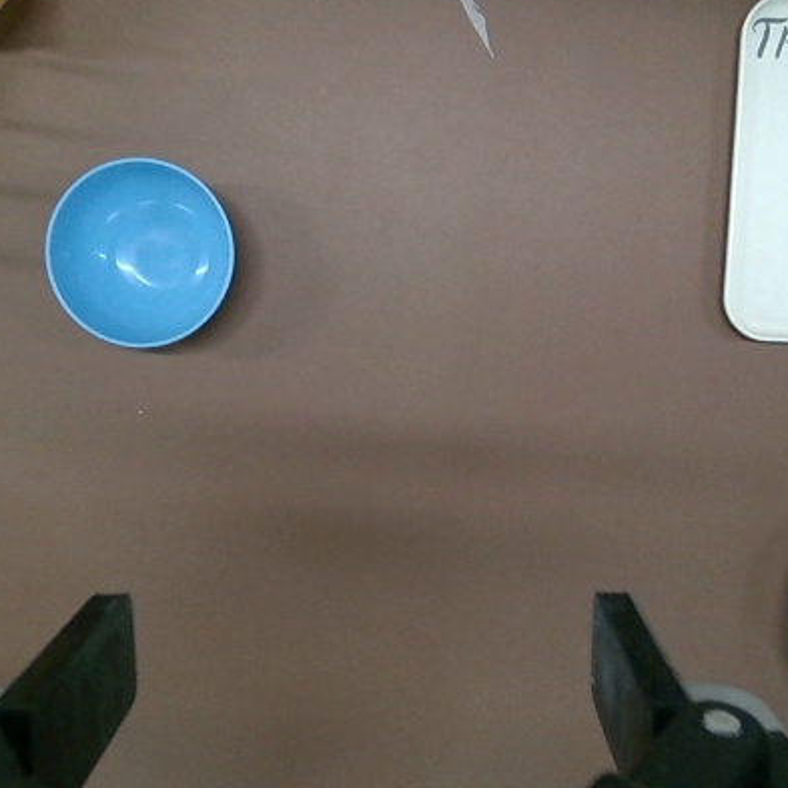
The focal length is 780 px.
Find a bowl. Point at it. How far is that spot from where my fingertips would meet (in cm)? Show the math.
Where the fingertips would meet: pixel (366, 609), depth ≈ 16.4 cm
Bowl: pixel (139, 247), depth ≈ 58.6 cm
Forward = object depth − fingertip depth = 58.6 − 16.4 = 42.2 cm
Right of the fingertips ≈ -19.8 cm
Down from the fingertips ≈ -11.4 cm
Total distance = √(forward² + right² + down²) = √(42.2² + (-19.8)² + (-11.4)²) = 48.0 cm
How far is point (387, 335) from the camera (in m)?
0.60
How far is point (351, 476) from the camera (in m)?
0.61
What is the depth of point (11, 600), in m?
0.61
